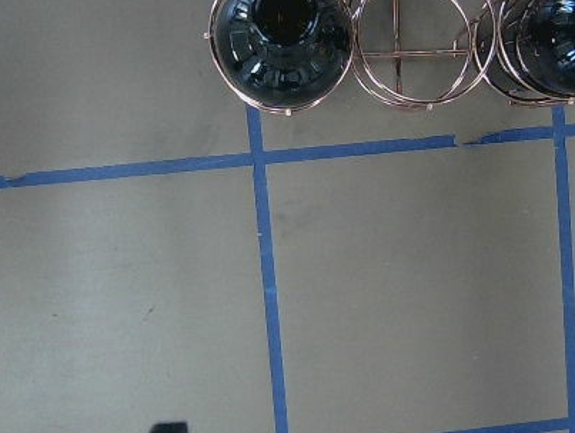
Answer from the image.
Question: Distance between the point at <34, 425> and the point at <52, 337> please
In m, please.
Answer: 0.07 m.

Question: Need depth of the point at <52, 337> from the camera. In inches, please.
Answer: 21 in.

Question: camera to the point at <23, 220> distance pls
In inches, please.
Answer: 20 in.

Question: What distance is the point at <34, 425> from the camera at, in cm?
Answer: 54 cm.

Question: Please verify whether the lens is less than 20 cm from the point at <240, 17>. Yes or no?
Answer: No.

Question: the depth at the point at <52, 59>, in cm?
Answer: 50 cm.

